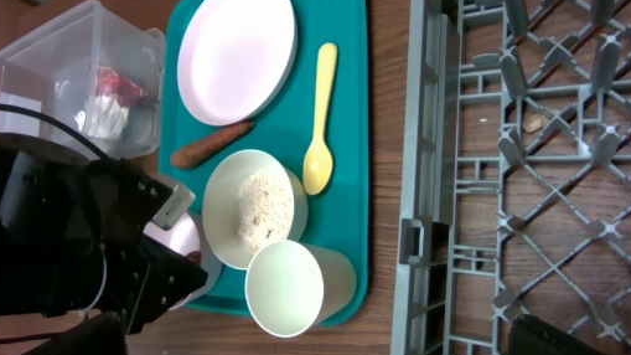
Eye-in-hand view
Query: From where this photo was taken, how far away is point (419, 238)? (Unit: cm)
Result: 27.1cm.
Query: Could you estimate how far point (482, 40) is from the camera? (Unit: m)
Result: 0.345m.
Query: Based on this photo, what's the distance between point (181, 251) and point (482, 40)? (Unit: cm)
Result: 38.1cm.
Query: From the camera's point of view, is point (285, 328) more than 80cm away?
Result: No.
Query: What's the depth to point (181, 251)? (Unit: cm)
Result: 46.6cm.
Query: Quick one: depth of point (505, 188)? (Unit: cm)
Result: 31.8cm.
